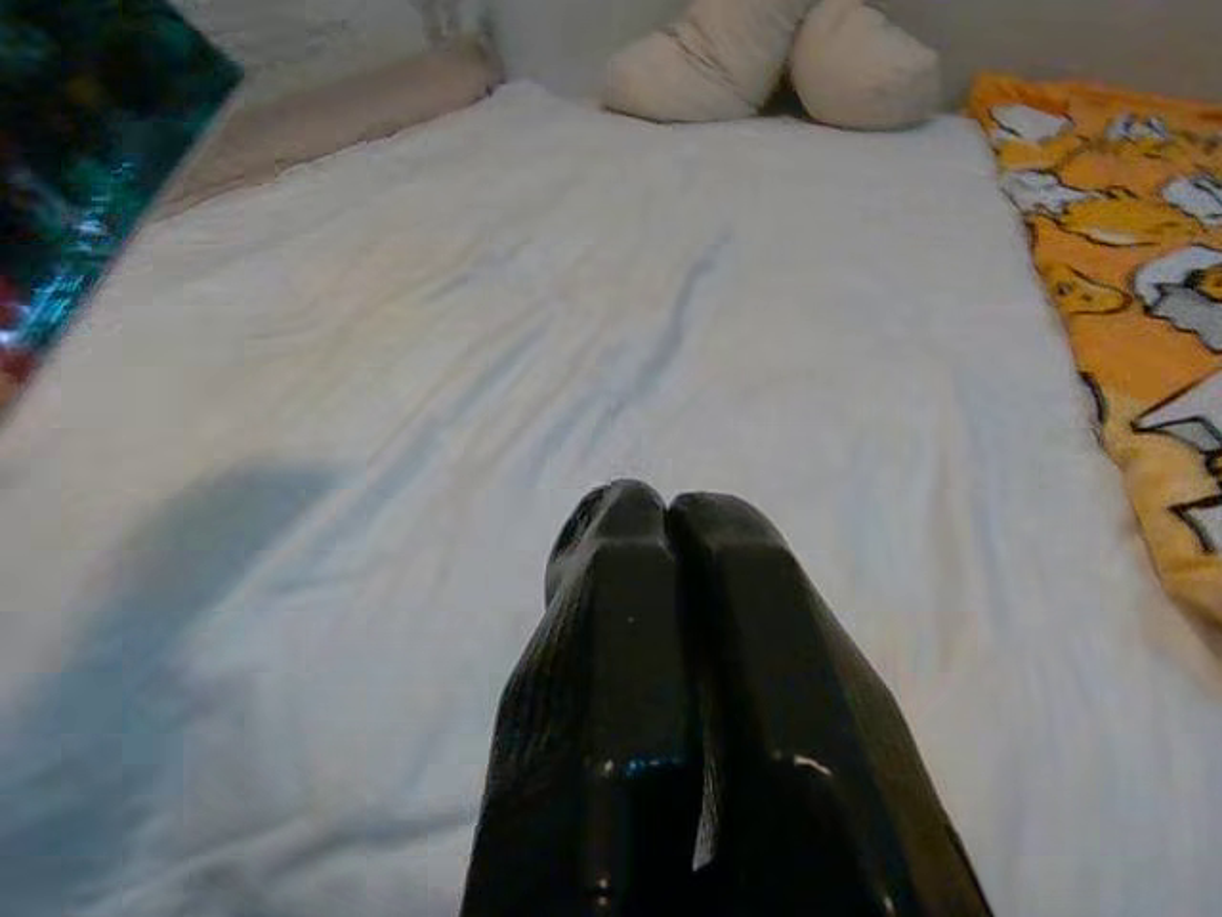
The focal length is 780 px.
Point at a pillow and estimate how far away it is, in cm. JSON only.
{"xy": [863, 75], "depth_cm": 102.1}
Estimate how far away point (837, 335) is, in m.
0.537
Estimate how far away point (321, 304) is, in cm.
56.3
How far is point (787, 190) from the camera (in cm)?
82.1
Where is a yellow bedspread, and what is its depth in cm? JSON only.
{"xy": [1110, 172], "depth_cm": 85.2}
